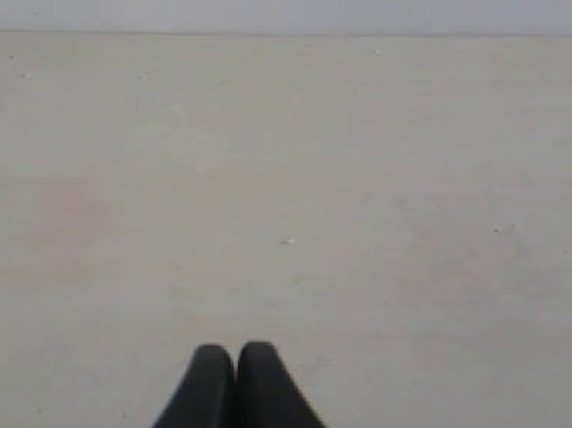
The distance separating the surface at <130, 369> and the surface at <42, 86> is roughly twelve inches.
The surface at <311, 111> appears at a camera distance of twenty-two inches.
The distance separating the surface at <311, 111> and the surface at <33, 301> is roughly ten inches.
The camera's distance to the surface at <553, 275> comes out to sixteen inches.
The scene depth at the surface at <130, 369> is thirteen inches.
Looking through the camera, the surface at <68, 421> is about thirteen inches away.
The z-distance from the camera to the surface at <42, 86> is twenty-two inches.
